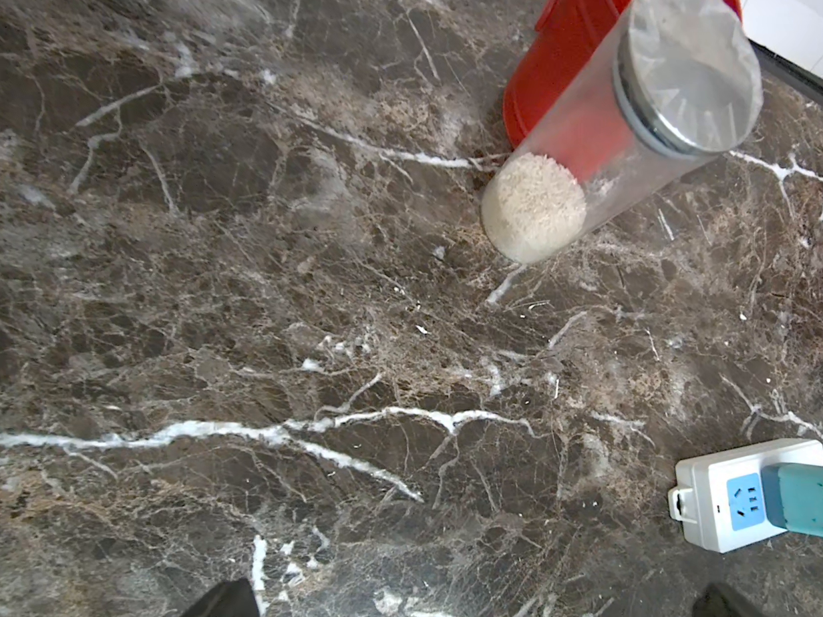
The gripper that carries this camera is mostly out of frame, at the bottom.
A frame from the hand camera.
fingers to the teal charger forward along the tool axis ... 0.164 metres
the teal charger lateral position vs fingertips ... 0.228 metres to the right
